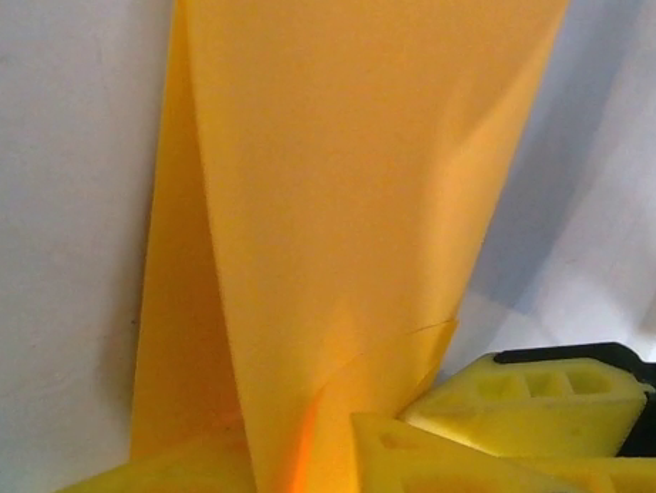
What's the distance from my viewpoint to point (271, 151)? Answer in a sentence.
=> The camera's distance to point (271, 151) comes out to 74 millimetres.
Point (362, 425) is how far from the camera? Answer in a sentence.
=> The depth at point (362, 425) is 85 millimetres.
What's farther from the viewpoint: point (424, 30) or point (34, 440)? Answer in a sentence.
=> Out of point (424, 30) and point (34, 440), the one further from the camera is point (424, 30).
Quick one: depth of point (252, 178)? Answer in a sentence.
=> From the lens, point (252, 178) is about 73 millimetres away.
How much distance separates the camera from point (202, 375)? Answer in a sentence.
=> The depth at point (202, 375) is 80 millimetres.
